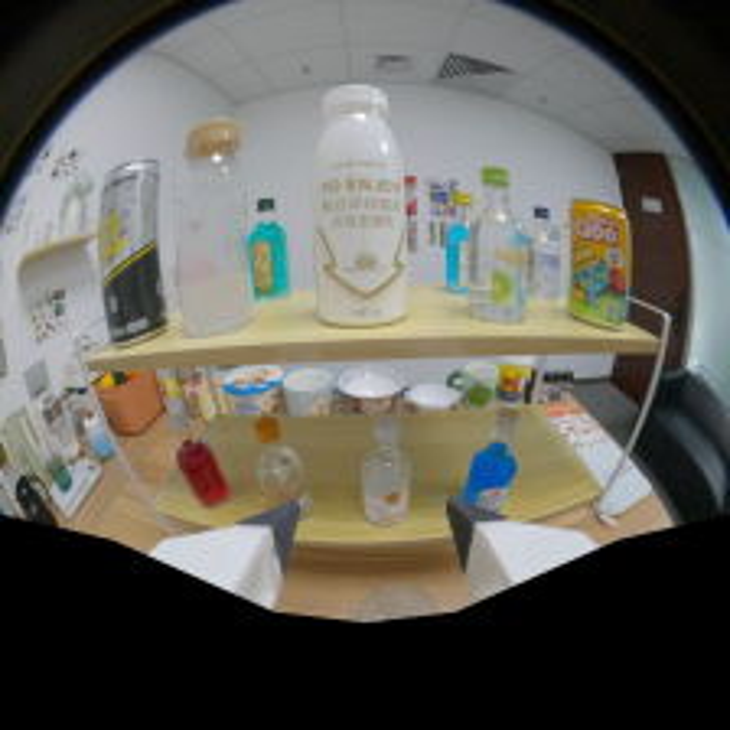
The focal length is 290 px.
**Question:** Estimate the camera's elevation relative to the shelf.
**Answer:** 8.3 in.

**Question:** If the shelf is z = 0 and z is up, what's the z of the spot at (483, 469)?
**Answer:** 2.1 in.

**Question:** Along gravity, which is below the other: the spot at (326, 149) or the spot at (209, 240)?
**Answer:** The spot at (209, 240).

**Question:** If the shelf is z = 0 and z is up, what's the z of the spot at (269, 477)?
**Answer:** 2.3 in.

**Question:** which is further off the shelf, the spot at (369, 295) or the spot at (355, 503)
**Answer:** The spot at (369, 295).

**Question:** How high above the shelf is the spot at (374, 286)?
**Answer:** 7.6 in.

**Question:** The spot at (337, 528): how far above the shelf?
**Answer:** 0.0 in.

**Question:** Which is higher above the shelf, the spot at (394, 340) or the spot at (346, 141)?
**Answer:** The spot at (346, 141).

